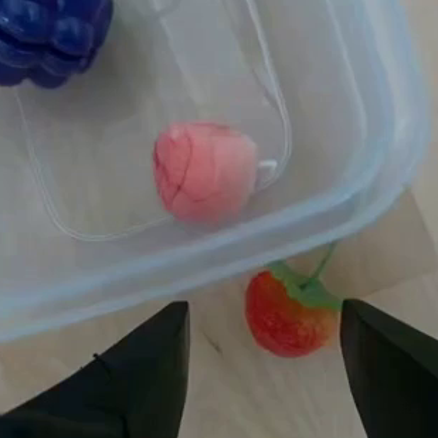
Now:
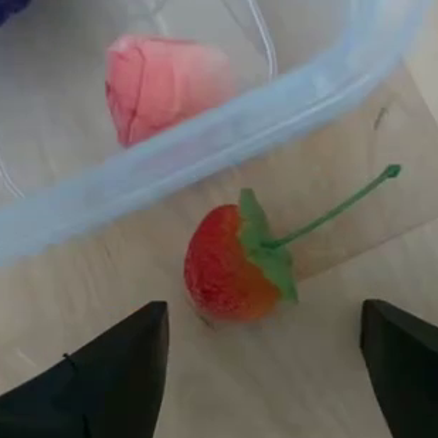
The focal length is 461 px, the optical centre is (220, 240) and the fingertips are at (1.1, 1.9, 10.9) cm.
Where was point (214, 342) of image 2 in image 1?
[221, 363]
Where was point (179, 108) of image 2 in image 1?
[217, 189]
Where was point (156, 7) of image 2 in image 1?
[193, 82]
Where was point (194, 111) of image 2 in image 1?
[230, 194]
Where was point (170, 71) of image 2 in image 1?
[212, 160]
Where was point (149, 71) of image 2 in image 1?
[195, 157]
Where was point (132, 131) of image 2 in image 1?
[175, 200]
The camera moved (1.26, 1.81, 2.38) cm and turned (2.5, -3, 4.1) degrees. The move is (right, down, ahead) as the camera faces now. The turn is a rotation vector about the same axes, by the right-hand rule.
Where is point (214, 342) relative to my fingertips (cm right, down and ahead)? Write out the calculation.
Same point in image 1: (221, 363)
Lens distortion: small
Without the rotation = (221, 363) rotated by (-2.5, 3, -4.1) degrees = (255, 384)
Disparity in y = 384 - 342 = 42 px
Pixels from centre = 384 - 240 = 144 px
Depth = (focal length * move down - pixels from centre * move ahead) / disparity = (461 * 1.81 - 144 * 2.38) / 42 = (834.41 - 342.72) / 42 = 491.69 / 42 = 11.7 cm
Right of the camera = (x - centre x) * depth / focal length = (214 - 220) * 11.7 / 461 = -0.2 cm
Down from the camera = (y - centre y) * depth / focal length = (342 - 240) * 11.7 / 461 = 2.6 cm
Offset = (right, down, depth) - fingertips = (-0.2, 2.6, 11.7) - (1.1, 1.9, 10.9) = (-1.3, 0.7, 0.8) cm
Between the fingers? yes
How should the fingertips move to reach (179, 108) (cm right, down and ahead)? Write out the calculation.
Same point in image 1: (217, 189)
Lens distortion: small
Without the rotation = (217, 189) rotated by (-2.5, 3, -4.1) degrees = (238, 209)
Disparity in y = 209 - 108 = 101 px
Pixels from centre = 209 - 240 = -31 px
Depth = (focal length * move down - pixels from centre * move ahead) / disparity = (461 * 1.81 - (-31) * 2.38) / 101 = (834.41 - (-73.78)) / 101 = 908.19 / 101 = 9.0 cm
Right of the camera = (x - centre x) * depth / focal length = (179 - 220) * 9.0 / 461 = -0.8 cm
Down from the camera = (y - centre y) * depth / focal length = (108 - 240) * 9.0 / 461 = -2.6 cm
Offset = (right, down, depth) - fingertips = (-0.8, -2.6, 9.0) - (1.1, 1.9, 10.9) = (-1.9, -4.5, -1.9) cm
Between the fingers? no
